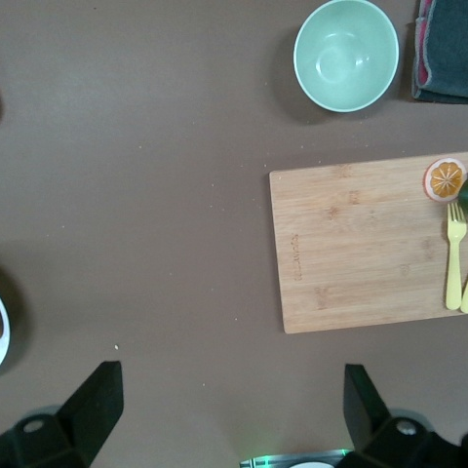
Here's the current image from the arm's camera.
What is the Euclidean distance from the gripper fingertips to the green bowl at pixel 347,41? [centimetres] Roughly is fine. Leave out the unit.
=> 43
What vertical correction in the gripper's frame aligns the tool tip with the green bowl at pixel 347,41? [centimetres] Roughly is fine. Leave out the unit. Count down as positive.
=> -26
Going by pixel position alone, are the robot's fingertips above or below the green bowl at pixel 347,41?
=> below
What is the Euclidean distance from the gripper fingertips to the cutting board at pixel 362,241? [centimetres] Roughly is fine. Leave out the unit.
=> 39
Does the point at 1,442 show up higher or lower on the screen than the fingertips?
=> lower
